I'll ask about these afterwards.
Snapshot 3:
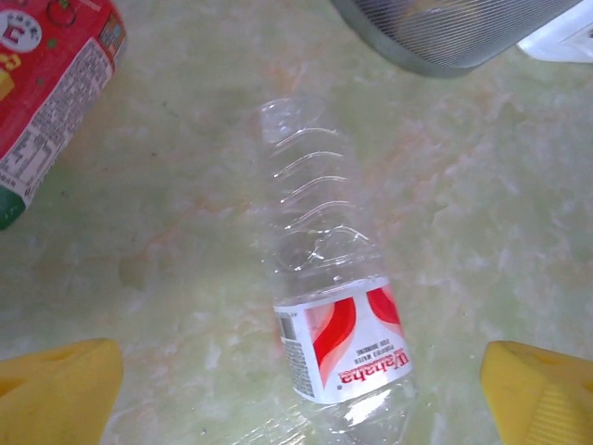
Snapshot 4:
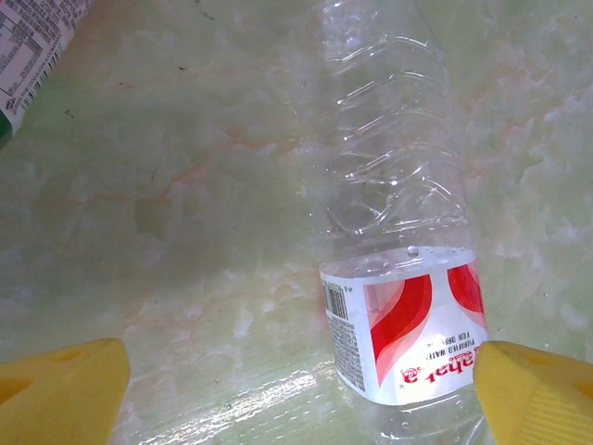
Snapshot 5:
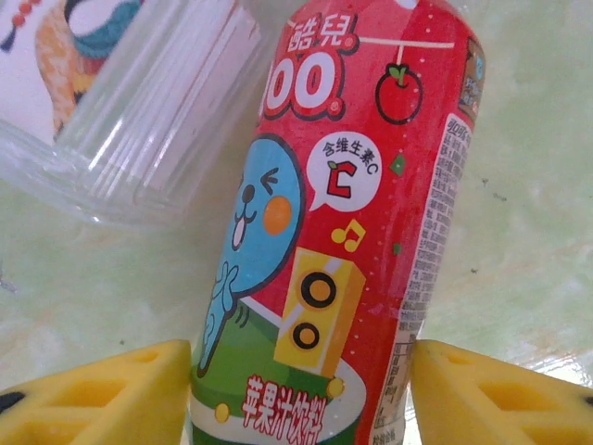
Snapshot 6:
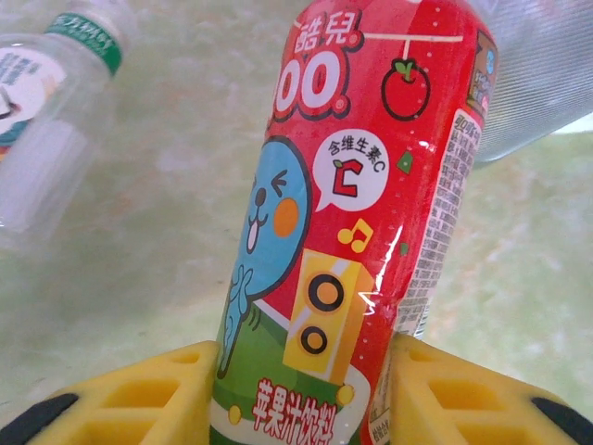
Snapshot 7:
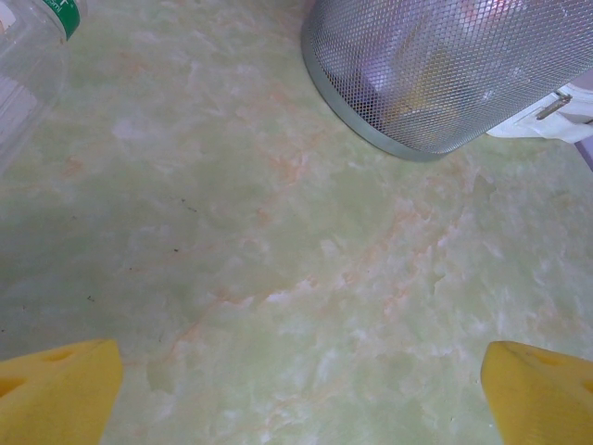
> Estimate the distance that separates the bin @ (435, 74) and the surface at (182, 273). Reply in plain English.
They're about 9.0 inches apart.
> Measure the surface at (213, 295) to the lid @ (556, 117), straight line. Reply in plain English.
Approximately 17.1 inches.
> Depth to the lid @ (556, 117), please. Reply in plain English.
16.4 inches, roughly.
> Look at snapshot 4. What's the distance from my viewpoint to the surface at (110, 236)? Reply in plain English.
Close to 6.2 inches.
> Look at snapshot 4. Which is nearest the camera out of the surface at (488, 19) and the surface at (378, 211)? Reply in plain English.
The surface at (378, 211) is closest.
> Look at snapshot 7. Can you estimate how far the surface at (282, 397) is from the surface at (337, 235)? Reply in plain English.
Just about 4.9 inches.
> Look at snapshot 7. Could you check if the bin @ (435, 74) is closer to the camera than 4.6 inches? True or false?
False.
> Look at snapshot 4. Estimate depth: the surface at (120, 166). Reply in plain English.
It's roughly 6.3 inches from the lens.
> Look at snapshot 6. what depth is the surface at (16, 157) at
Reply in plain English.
6.4 inches from the camera.
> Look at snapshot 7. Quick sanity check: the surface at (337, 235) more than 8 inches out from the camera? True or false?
True.
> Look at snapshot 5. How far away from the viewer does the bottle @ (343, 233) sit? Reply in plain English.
It's 2.9 inches away.
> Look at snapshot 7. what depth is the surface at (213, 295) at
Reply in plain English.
It's about 8.8 inches away.
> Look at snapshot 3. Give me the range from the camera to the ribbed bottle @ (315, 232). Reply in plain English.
About 9.7 inches from the camera.
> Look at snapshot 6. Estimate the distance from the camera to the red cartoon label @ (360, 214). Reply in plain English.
2.9 inches or so.
